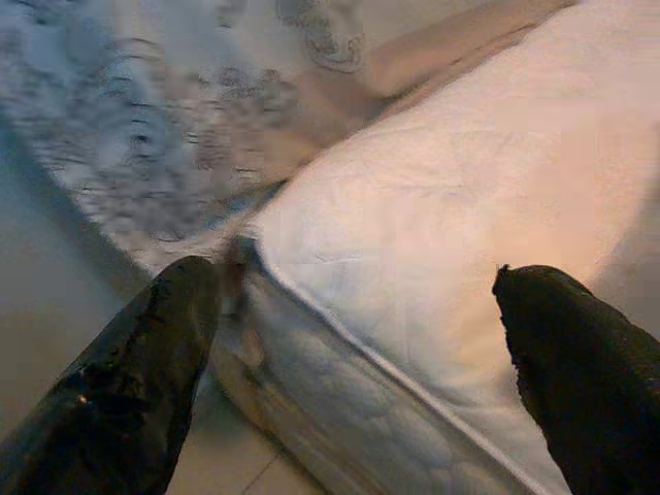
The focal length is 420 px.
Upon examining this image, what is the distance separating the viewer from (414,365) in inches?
13.96

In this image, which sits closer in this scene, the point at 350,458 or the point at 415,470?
the point at 415,470

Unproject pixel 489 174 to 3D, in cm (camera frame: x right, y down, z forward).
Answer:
(17.7, -7.7, 46.1)

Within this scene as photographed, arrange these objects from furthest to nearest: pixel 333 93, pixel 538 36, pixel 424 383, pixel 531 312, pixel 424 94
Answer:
pixel 538 36
pixel 424 94
pixel 333 93
pixel 424 383
pixel 531 312

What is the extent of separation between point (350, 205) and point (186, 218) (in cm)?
16.4

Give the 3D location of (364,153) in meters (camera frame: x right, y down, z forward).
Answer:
(0.042, -0.110, 0.508)

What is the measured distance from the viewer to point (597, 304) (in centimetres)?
7.7

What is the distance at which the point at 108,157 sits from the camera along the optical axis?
347mm

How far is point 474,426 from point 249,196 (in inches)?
11.78

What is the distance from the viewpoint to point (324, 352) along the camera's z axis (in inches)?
16.76

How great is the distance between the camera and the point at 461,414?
33.7cm

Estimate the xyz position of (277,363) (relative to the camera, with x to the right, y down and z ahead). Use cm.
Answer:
(-6.6, 15.2, 52.9)

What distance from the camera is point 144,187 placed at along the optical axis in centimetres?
36.8

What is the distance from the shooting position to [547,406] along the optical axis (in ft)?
0.267

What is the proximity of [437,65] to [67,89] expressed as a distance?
1.655 feet

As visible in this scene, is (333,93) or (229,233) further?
(333,93)

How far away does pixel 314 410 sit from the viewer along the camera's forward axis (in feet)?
1.766

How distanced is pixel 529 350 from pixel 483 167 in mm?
418

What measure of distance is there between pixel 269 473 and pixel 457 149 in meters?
0.683

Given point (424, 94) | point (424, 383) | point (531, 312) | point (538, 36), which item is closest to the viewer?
point (531, 312)

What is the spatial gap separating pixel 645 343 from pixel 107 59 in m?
0.365

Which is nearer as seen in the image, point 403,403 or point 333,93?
point 403,403

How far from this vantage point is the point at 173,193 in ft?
1.249
